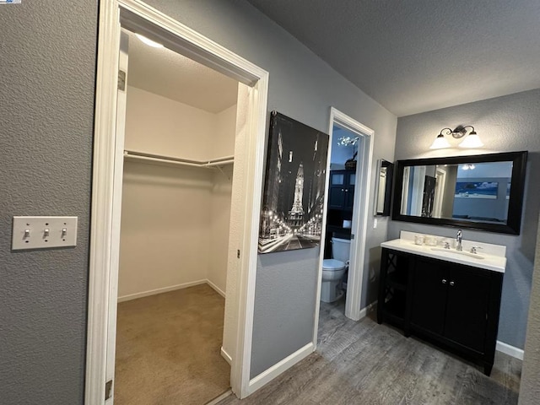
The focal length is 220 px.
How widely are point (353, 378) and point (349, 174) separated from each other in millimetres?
2649

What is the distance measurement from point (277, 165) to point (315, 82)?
805 millimetres

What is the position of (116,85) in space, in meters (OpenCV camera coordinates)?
(-0.62, -0.47, 0.88)

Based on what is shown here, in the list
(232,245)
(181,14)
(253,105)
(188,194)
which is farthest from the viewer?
(188,194)

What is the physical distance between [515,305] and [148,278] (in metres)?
3.91

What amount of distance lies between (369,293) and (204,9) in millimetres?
3027

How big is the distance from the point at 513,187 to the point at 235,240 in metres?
2.60

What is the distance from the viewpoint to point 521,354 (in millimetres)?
2021

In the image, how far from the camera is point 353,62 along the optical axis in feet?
5.78

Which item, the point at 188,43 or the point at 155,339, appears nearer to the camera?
the point at 188,43

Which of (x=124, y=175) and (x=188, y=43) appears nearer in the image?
(x=188, y=43)

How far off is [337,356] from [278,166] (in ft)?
5.64

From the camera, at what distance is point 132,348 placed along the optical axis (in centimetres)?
185

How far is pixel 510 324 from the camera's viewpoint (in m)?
2.05

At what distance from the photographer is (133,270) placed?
106 inches

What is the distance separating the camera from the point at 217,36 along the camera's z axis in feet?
3.85

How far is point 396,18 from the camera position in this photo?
1.31 metres

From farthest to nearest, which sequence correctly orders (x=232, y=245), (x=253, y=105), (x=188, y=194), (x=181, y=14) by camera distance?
(x=188, y=194)
(x=232, y=245)
(x=253, y=105)
(x=181, y=14)

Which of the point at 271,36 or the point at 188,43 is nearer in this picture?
the point at 188,43

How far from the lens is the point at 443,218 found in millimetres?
2445

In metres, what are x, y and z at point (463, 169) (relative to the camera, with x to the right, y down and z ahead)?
(2.08, -0.36, 2.34)

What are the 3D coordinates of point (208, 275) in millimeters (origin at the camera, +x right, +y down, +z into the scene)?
(-913, 1090, 3260)

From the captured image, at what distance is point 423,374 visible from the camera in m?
1.74
